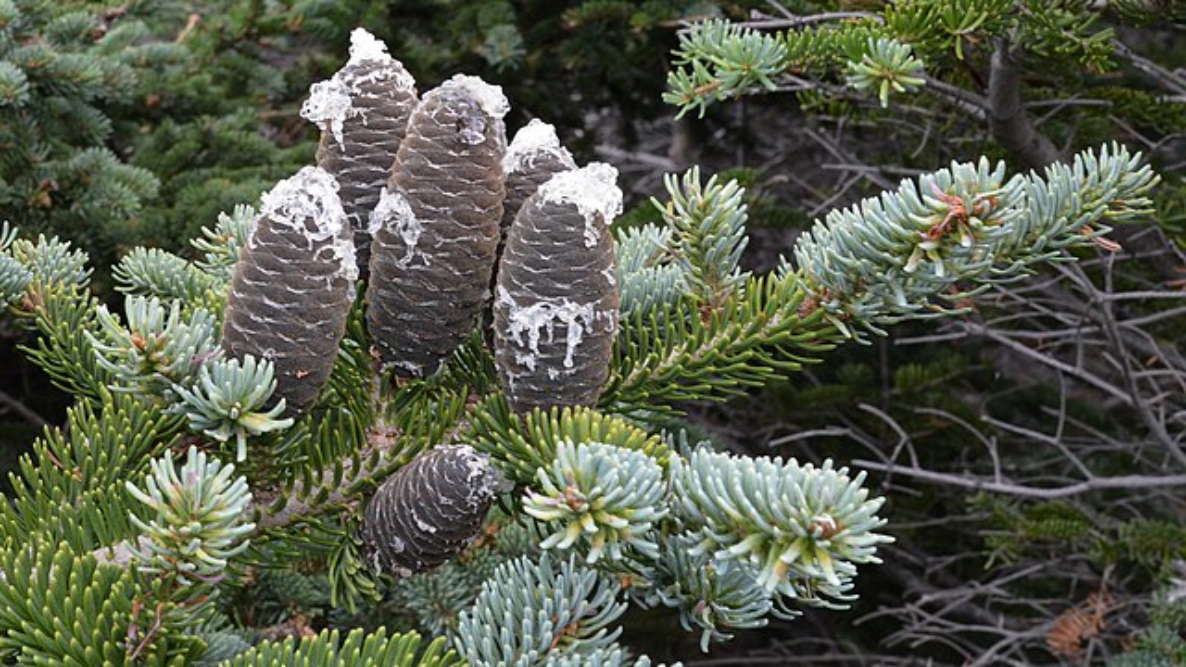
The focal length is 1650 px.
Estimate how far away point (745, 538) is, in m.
0.353
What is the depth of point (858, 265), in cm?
39.5
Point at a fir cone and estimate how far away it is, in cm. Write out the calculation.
Pixel: (438, 226)
Endpoints: (404, 375), (471, 78)
Apparent size = sqrt((471 - 404)^2 + (375 - 78)^2) = 304 px
Actual size: about 7.3 cm
Depth = focal length * actual size / apparent size = 1650 * 7.3 / 304 = 39.6 cm
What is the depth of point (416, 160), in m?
0.395
